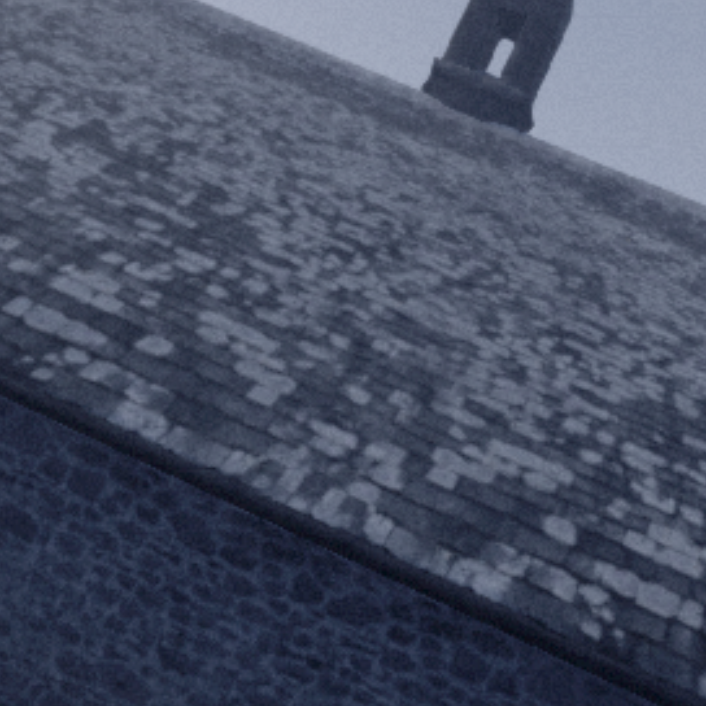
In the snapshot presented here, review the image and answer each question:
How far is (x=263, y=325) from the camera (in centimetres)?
951

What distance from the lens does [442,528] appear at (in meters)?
7.73

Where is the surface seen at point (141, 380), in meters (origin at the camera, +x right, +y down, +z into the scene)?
(-1.96, 0.23, 8.63)

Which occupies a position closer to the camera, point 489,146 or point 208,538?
point 208,538

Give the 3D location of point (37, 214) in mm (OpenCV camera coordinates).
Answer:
(-3500, -1637, 10343)

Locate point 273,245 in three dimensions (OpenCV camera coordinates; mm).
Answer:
(-910, -1380, 10732)

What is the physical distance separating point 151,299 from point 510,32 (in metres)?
9.61

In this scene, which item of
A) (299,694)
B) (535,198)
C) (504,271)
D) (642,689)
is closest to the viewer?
(642,689)

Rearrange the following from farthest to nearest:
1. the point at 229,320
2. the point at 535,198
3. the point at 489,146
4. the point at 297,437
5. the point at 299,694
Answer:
the point at 489,146, the point at 535,198, the point at 229,320, the point at 297,437, the point at 299,694

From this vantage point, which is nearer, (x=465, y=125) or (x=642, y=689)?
(x=642, y=689)

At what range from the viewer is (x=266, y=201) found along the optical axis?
1148 centimetres

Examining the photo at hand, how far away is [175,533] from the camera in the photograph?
8.10 metres

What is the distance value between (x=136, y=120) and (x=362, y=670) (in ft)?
27.6

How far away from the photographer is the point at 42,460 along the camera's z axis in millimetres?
8464

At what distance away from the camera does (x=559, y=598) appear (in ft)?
23.9

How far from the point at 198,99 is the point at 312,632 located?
8761 millimetres

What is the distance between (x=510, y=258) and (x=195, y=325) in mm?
4572

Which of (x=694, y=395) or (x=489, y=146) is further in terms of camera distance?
(x=489, y=146)

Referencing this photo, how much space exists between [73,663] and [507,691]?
387cm

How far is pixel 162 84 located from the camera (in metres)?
13.5

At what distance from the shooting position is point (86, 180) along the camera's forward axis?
11.1m

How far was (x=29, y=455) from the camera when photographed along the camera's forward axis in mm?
8497

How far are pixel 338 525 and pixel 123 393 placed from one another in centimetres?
248
